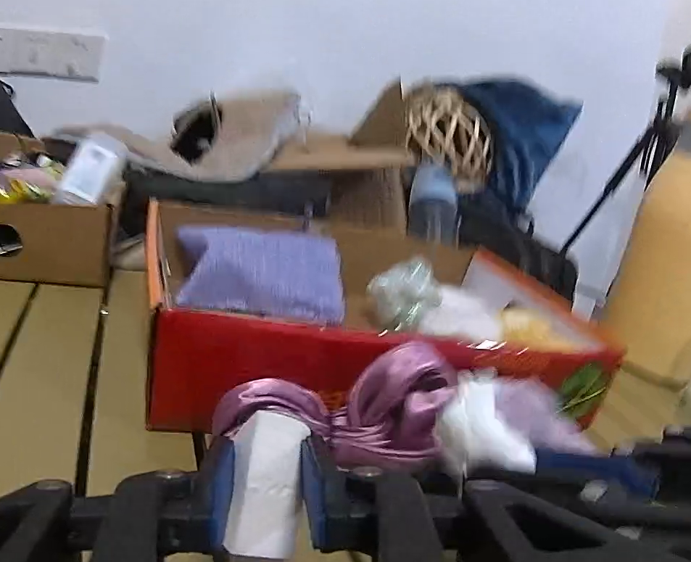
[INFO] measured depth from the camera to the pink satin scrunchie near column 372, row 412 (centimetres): 24.6
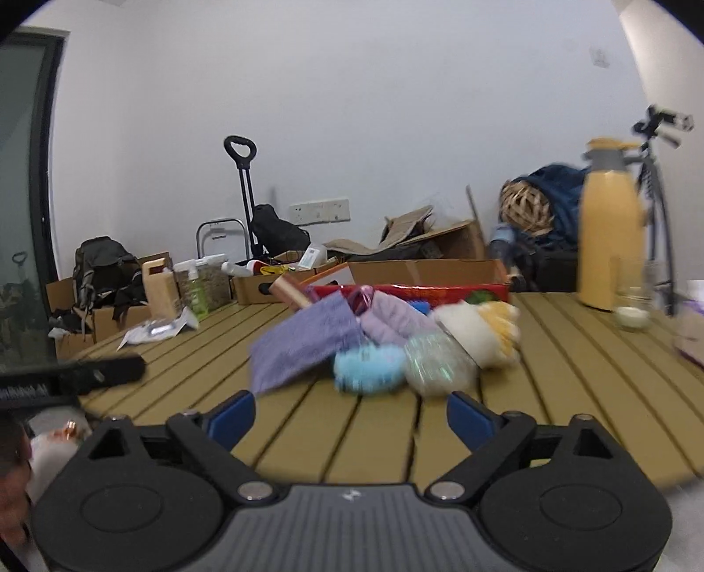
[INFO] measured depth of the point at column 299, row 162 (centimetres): 119.3
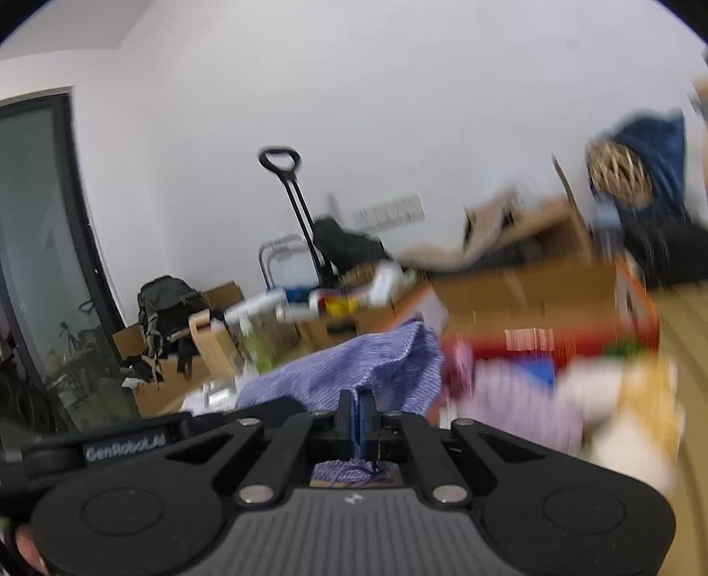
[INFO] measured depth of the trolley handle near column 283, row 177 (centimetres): 91.3
